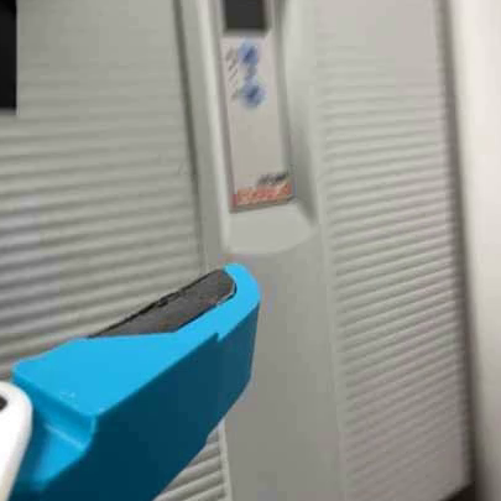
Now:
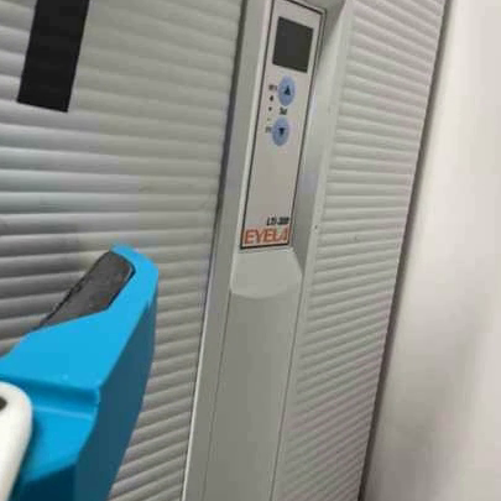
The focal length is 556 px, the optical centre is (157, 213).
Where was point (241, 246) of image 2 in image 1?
[233, 208]
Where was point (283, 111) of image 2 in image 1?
[251, 74]
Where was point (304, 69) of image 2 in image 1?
[265, 31]
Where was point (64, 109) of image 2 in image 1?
[13, 112]
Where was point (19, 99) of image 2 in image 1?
out of view
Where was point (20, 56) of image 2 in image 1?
out of view
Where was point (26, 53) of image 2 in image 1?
out of view
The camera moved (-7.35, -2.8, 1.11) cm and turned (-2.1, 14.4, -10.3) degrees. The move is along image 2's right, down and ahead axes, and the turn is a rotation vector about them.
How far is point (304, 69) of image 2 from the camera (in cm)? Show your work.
In image 1: (265, 31)
Lens distortion: small
Without the rotation = (265, 31) rotated by (2.1, -14.4, 10.3) degrees = (157, 22)
Disparity in x = 157 − 304 = -147 px
Pixels from centre = 157 − 157 = 0 px
Depth = (focal length × move right − pixels from centre × move ahead) / disparity = (556 × (-7.35) − 0 × 1.11) / (-147) = (-4086.6 − 0) / (-147) = -4086.6 / (-147) = 27.8 cm
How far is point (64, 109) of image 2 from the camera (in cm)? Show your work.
In image 1: (13, 112)
Lens distortion: small
Without the rotation = (13, 112) rotated by (2.1, -14.4, 10.3) degrees = (-126, 39)
Disparity in x = -126 − 64 = -190 px
Pixels from centre = -126 − 157 = -283 px
Depth = (focal length × move right − pixels from centre × move ahead) / disparity = (556 × (-7.35) − (-283) × 1.11) / (-190) = (-4086.6 − (-314.13)) / (-190) = -3772.47 / (-190) = 19.9 cm
